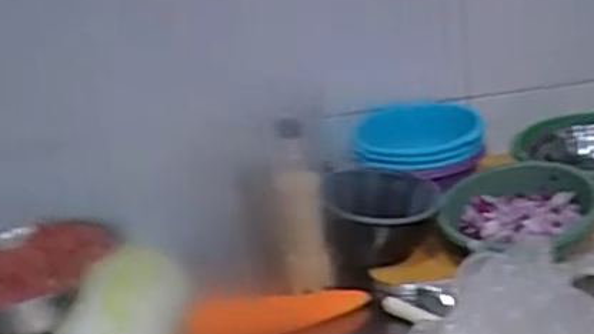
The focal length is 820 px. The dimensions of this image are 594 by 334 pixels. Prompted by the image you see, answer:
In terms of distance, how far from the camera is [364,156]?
1164mm

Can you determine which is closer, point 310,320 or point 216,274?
point 310,320

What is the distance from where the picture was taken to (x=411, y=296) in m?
0.96

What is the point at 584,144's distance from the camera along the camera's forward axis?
1195 mm

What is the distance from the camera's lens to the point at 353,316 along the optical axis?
0.99 m

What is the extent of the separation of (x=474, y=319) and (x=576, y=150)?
1.962ft

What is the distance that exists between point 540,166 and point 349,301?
32.4cm

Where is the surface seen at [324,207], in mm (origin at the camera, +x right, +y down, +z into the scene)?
(36, 51, 1026)

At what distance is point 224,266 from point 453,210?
326mm

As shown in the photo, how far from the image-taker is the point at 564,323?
1.977 feet

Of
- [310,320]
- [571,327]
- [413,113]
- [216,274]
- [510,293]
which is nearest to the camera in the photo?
[571,327]

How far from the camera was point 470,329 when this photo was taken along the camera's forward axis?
66.1cm

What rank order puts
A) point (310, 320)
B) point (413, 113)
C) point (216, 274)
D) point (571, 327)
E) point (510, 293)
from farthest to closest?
1. point (413, 113)
2. point (216, 274)
3. point (310, 320)
4. point (510, 293)
5. point (571, 327)

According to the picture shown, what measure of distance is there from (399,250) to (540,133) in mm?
327

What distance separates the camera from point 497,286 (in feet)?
2.23

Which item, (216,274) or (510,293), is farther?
(216,274)

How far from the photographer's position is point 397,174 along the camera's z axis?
1.12 meters

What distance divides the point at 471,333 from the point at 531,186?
1.495 ft

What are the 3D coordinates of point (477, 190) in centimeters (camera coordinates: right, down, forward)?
(24.3, 3.1, 108.3)

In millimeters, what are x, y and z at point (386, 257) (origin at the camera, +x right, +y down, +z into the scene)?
(117, 119, 1061)

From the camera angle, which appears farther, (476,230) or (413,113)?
(413,113)

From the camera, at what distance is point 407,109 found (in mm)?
1244

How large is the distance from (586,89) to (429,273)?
0.49 metres
